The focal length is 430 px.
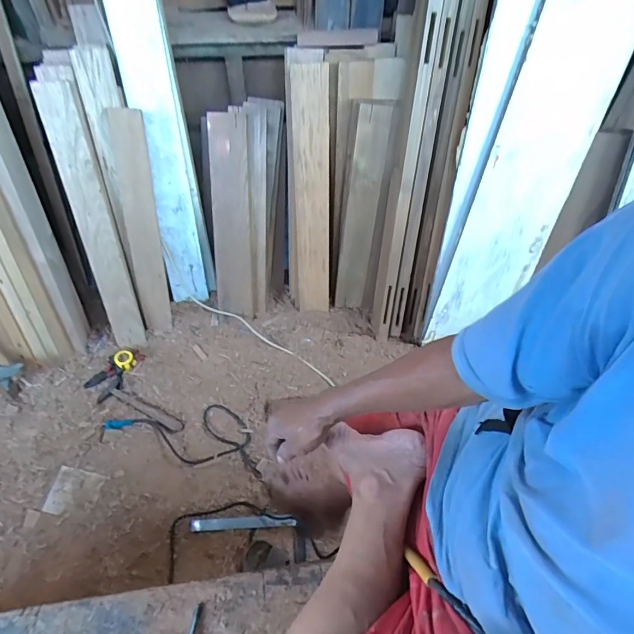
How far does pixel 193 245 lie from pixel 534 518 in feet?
4.323

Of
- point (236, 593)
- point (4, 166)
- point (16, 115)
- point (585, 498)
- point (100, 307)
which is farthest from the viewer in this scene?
point (100, 307)

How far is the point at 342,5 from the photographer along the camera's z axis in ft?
3.798

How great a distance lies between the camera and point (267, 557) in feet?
3.595

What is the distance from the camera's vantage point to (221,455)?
1.249 metres

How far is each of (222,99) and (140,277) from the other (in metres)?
0.633

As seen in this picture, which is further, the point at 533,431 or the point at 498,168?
the point at 498,168

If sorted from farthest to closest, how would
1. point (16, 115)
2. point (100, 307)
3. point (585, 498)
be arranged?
point (100, 307), point (16, 115), point (585, 498)

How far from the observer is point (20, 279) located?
123.0 centimetres

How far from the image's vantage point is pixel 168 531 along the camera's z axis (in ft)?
3.714

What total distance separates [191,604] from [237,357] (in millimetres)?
940

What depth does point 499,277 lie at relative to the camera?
1.328m

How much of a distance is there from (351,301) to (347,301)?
0.046 feet

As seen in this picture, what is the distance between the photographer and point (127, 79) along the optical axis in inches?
46.25

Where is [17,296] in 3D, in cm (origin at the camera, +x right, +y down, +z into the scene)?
(-87.9, -6.0, 125.9)

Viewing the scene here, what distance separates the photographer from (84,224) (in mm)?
1246

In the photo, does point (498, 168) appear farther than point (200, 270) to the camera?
No

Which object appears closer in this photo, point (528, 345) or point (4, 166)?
point (528, 345)

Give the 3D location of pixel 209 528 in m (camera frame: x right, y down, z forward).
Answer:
(-0.285, 0.561, 1.134)

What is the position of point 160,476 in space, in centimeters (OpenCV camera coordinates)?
(-44.4, 45.0, 121.3)

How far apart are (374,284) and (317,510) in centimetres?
76.7

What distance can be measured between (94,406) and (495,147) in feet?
4.442

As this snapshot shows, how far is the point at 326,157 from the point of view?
1223mm
